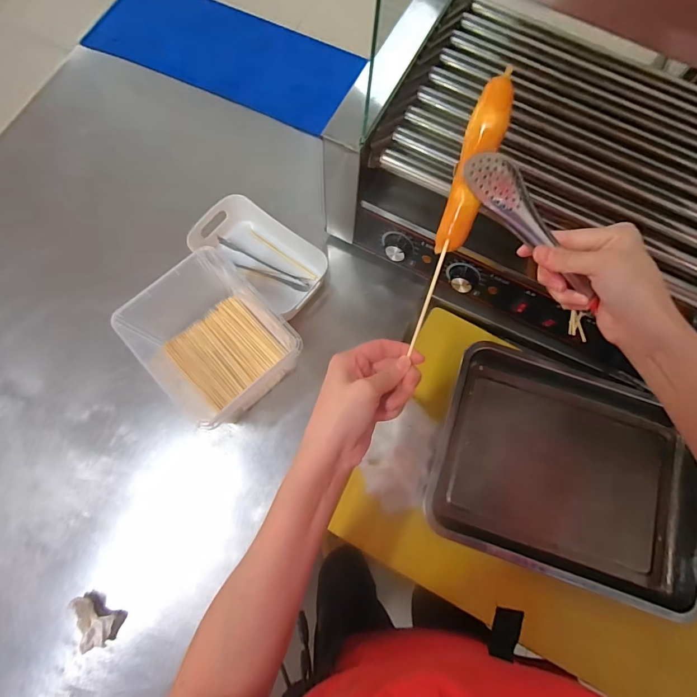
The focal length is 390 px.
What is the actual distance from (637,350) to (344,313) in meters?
0.405

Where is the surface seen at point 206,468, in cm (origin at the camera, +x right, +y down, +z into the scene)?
(-20.7, 17.4, 57.0)

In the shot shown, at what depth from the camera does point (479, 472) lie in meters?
0.584

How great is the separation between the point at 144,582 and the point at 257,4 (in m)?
2.315

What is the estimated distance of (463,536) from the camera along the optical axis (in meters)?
0.556

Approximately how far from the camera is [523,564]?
539 mm

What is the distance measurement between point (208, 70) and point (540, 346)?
77.9 centimetres

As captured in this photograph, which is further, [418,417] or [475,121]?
[418,417]

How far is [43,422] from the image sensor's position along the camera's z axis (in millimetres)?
554

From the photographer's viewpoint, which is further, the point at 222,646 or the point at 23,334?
the point at 23,334

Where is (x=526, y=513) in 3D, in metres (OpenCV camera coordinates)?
(0.294, 0.272, 0.646)

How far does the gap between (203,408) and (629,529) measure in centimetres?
66.6

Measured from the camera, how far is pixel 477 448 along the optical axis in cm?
59.9

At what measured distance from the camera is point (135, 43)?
0.743 m

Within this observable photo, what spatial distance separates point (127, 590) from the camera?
1.702 feet

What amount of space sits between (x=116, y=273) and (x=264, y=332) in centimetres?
29.2

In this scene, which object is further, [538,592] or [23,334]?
[23,334]

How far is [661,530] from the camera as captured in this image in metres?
0.581

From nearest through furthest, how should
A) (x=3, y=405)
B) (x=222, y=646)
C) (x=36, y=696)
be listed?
(x=222, y=646), (x=36, y=696), (x=3, y=405)

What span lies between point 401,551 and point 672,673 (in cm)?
36.7

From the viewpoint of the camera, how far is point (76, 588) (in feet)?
1.666

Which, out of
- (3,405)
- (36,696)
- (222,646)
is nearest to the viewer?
(222,646)

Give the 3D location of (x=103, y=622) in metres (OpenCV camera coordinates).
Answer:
(-0.300, 0.336, 0.479)
